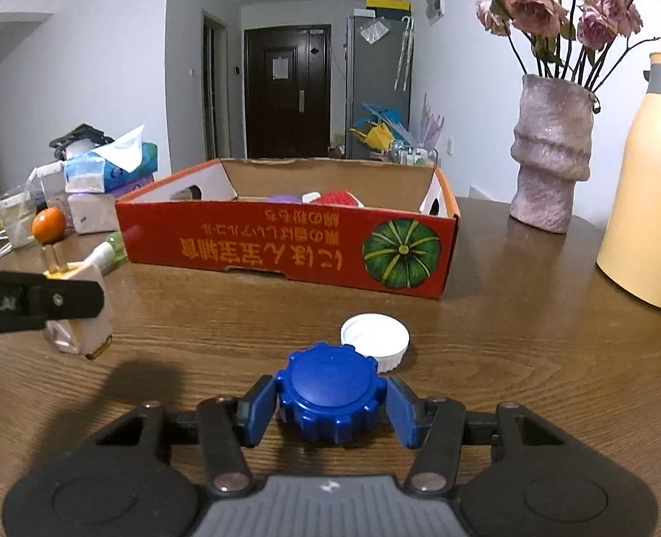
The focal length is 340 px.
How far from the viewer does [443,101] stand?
1749 mm

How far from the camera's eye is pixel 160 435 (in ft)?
0.222

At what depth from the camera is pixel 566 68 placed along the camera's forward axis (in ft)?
1.063

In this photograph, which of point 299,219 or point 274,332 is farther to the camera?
point 299,219

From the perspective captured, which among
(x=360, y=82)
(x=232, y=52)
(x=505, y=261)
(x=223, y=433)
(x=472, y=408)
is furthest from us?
(x=232, y=52)

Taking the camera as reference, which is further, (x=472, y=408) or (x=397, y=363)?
(x=397, y=363)

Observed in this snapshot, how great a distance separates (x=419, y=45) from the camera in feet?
7.205

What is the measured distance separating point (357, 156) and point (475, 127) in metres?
1.657

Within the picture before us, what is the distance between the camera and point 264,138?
14.540ft

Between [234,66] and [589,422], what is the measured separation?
473.8 centimetres

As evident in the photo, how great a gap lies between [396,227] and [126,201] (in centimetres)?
27.5

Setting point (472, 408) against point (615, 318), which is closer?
point (472, 408)

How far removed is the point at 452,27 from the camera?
1.443m

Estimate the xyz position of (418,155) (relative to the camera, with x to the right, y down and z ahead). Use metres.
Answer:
(0.500, -0.654, 1.814)

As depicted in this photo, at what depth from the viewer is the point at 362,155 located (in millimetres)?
2848

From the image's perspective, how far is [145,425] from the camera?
0.070 meters

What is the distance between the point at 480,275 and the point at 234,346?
0.233 metres

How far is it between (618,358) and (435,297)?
0.171m

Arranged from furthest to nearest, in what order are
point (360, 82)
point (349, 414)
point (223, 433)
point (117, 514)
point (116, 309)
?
point (360, 82) > point (116, 309) > point (349, 414) > point (223, 433) > point (117, 514)

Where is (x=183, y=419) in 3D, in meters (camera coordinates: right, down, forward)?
(-0.044, 0.043, 0.085)

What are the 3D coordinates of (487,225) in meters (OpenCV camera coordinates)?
(0.222, -0.065, 0.440)

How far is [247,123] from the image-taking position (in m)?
4.319

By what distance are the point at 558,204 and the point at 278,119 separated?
14.722ft
